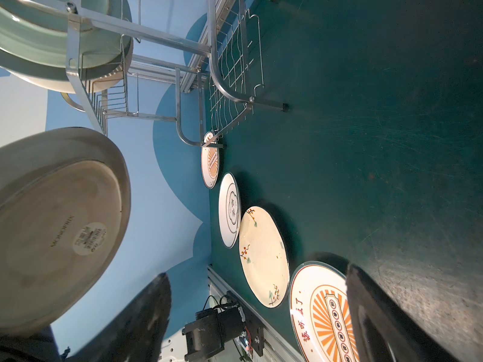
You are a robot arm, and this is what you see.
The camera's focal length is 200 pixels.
Q1. If the end effector should aim straight at the green plate seen at (20, 29), what in-plane move is needed (millimetres)?
A1. left: 267 millimetres, up: 114 millimetres

